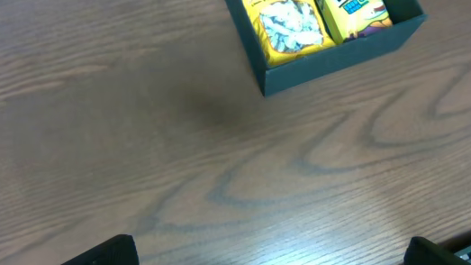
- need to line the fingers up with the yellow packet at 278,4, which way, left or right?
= right
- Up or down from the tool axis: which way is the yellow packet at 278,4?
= up
